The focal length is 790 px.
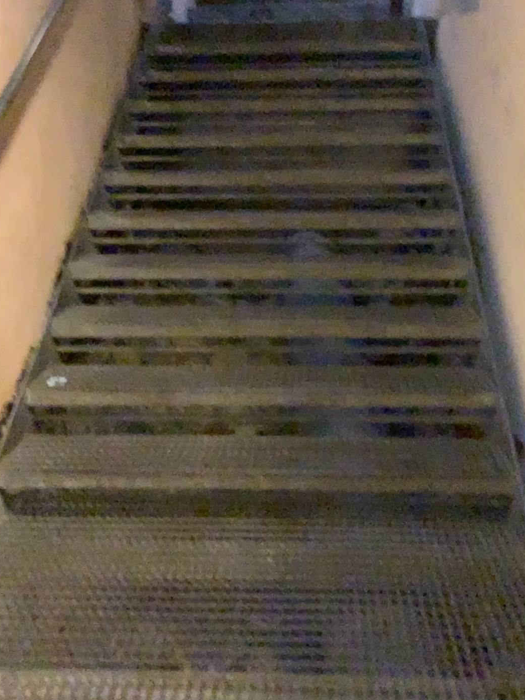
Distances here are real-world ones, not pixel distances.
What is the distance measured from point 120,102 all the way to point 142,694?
3270 mm

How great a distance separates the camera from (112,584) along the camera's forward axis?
219 centimetres

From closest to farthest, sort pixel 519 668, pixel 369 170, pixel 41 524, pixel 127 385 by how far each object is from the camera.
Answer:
pixel 519 668
pixel 41 524
pixel 127 385
pixel 369 170

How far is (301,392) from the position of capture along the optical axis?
2.74 m

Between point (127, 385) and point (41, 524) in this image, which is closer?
point (41, 524)

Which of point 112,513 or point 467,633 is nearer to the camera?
point 467,633

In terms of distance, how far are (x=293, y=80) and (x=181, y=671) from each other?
3.37 meters

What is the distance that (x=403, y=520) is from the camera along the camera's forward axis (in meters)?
2.47

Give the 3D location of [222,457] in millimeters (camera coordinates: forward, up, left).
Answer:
(2623, -348, 131)

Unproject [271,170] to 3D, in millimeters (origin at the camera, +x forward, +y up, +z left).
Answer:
(3651, 834, -41)

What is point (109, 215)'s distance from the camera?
3.51 m

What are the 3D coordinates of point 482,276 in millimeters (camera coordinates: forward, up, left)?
(3367, 317, -941)

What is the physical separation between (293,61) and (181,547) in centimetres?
317

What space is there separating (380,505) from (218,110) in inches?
96.0

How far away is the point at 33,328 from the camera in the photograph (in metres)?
2.95

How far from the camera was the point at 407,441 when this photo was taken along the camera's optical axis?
8.75 feet

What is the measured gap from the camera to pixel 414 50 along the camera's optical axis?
4655mm

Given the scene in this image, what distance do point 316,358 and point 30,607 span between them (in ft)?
5.21

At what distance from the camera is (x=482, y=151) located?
3.42m

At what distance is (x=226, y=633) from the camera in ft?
6.47

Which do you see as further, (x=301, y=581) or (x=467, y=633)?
(x=301, y=581)

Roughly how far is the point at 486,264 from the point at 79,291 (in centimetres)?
172

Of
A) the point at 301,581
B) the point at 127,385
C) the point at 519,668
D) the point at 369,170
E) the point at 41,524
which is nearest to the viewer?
the point at 519,668
